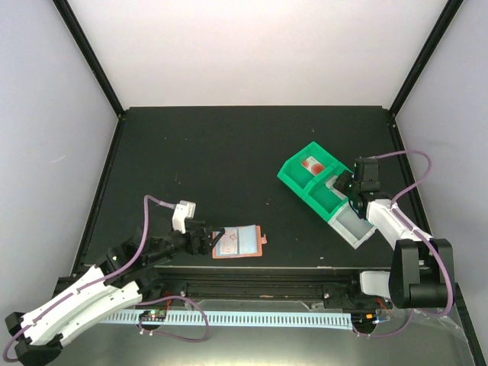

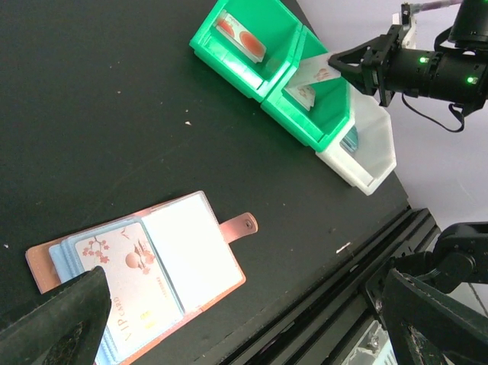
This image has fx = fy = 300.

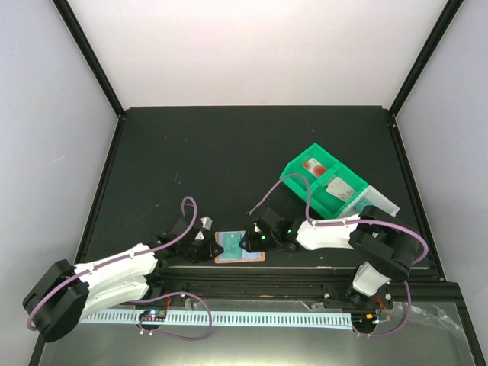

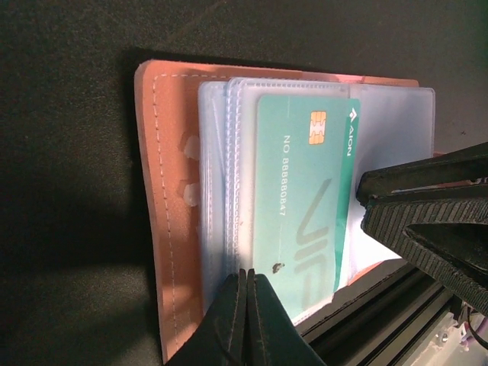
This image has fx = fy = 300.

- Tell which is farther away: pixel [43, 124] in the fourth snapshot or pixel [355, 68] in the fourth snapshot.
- Pixel [355, 68] in the fourth snapshot
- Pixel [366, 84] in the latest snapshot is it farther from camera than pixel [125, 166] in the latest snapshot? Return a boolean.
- True
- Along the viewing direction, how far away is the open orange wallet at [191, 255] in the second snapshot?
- Around 26.4 cm
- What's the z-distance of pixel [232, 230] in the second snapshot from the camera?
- Around 31.2 cm
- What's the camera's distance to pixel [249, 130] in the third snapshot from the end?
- Around 41.1 cm
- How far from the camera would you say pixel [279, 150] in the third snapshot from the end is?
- Around 43.5 cm
